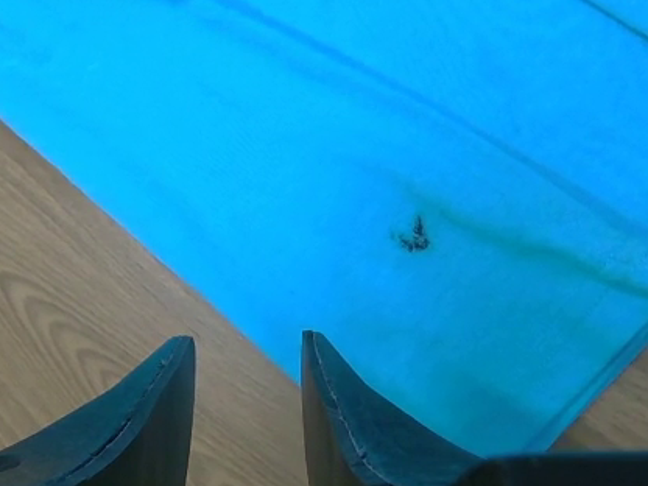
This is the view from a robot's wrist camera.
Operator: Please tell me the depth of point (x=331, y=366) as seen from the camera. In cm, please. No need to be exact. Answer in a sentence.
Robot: Measured from the camera, point (x=331, y=366) is 12 centimeters away.
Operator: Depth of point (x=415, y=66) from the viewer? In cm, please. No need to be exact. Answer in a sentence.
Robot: In this image, the depth of point (x=415, y=66) is roughly 21 centimeters.
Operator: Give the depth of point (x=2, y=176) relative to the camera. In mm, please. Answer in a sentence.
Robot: From the viewpoint of this photo, point (x=2, y=176) is 282 millimeters away.
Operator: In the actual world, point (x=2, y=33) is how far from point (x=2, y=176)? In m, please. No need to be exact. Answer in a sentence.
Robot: The segment joining point (x=2, y=33) and point (x=2, y=176) has a length of 0.07 meters.
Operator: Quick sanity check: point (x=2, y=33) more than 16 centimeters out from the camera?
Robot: Yes.
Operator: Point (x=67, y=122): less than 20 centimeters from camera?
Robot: No.
